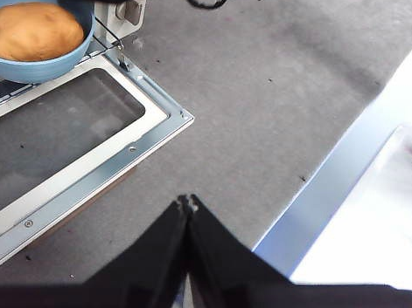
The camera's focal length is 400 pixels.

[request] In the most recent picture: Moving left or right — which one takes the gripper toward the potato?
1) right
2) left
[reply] 2
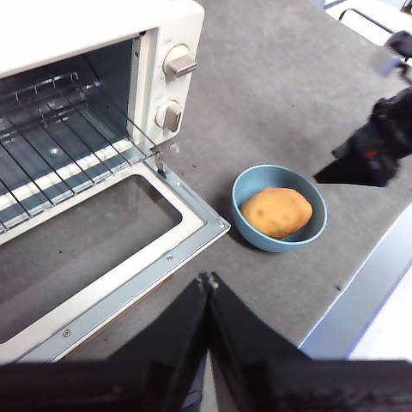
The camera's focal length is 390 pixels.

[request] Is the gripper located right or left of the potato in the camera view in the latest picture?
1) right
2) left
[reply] 2
